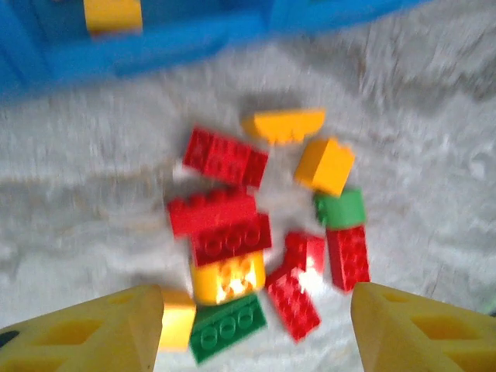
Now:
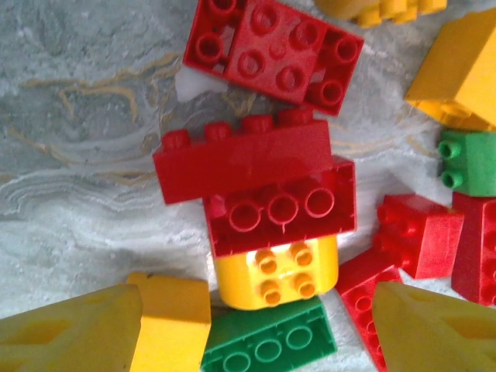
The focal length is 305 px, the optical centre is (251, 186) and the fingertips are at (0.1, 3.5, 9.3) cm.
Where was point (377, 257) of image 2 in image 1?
[285, 267]
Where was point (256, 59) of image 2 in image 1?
[218, 164]
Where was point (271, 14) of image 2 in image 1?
[225, 143]
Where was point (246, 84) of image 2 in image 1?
[213, 176]
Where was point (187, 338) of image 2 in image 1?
[182, 321]
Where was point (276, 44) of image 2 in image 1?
[227, 157]
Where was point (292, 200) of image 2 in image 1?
[238, 236]
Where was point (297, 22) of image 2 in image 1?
[237, 147]
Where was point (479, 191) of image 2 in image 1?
[334, 225]
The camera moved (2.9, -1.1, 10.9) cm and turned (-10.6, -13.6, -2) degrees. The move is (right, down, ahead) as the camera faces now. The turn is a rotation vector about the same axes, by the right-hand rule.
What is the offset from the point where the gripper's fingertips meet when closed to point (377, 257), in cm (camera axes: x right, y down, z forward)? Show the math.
In image 1: (285, 267)
Lens distortion: small
With the camera's turn undone = (285, 267) rotated by (10.6, 13.6, 2) degrees = (358, 214)
Disparity in y = 214 - 257 = -43 px
Pixels from centre = 214 - 186 = 28 px
Depth = (focal length * move down - pixels from centre * move ahead) / disparity = (305 * (-1.1) - 28 * 10.9) / (-43) = (-335.5 - 305.2) / (-43) = -640.7 / (-43) = 14.9 cm
Right of the camera = (x - centre x) * depth / focal length = (377 - 251) * 14.9 / 305 = 6.2 cm
Down from the camera = (y - centre y) * depth / focal length = (257 - 186) * 14.9 / 305 = 3.5 cm
From the fingertips = (right, down, depth) - fingertips = (6.2, 3.5, 14.9) - (0.1, 3.5, 9.3) = (6.1, 0.0, 5.6) cm
Between the fingers? no
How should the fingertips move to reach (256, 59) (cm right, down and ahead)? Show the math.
In image 1: (218, 164)
Lens distortion: small
With the camera's turn undone = (218, 164) rotated by (10.6, 13.6, 2) degrees = (293, 106)
Disparity in y = 106 - 59 = 47 px
Pixels from centre = 106 - 186 = -80 px
Depth = (focal length * move down - pixels from centre * move ahead) / disparity = (305 * (-1.1) - (-80) * 10.9) / 47 = (-335.5 - (-872)) / 47 = 536.5 / 47 = 11.4 cm
Right of the camera = (x - centre x) * depth / focal length = (256 - 251) * 11.4 / 305 = 0.2 cm
Down from the camera = (y - centre y) * depth / focal length = (59 - 186) * 11.4 / 305 = -4.7 cm
From the fingertips = (right, down, depth) - fingertips = (0.2, -4.7, 11.4) - (0.1, 3.5, 9.3) = (0.1, -8.2, 2.1) cm
Between the fingers? no
